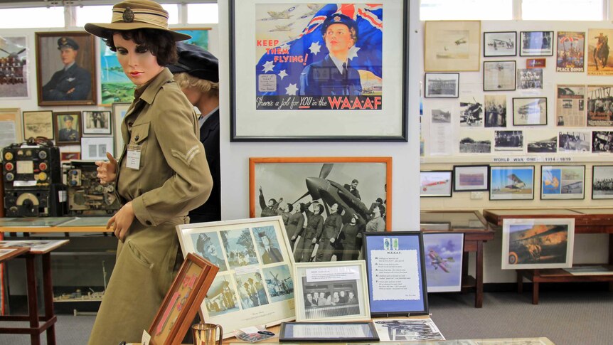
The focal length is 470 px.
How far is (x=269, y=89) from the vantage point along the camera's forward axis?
187 cm

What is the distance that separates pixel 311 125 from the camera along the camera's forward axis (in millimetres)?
1874

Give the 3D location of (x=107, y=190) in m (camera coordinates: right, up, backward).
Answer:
(-1.82, -0.16, -4.31)

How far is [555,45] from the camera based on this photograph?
4770 millimetres

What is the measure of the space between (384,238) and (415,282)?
20cm

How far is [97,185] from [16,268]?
1199 millimetres

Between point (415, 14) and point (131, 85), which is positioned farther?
point (131, 85)

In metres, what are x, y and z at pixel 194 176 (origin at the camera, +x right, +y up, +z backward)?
(-0.35, -0.01, -1.47)

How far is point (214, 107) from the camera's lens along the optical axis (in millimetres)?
2199

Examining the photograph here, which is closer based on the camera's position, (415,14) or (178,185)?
(178,185)

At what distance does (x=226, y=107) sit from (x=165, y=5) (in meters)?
3.58

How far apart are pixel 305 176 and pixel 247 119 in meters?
0.32

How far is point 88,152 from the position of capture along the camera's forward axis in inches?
190

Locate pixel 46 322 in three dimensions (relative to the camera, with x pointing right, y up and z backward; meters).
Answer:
(-1.78, -1.03, -3.21)

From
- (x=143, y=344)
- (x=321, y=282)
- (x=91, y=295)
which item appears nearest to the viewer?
(x=143, y=344)

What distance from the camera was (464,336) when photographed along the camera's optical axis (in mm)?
3674

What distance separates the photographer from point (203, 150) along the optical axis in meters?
1.54

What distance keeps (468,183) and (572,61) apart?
5.38 ft

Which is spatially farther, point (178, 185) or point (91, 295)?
point (91, 295)

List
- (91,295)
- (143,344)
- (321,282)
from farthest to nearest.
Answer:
(91,295) > (321,282) > (143,344)

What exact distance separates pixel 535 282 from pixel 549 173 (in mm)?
1154

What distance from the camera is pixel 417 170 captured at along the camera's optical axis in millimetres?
1894

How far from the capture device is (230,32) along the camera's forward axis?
1837 mm
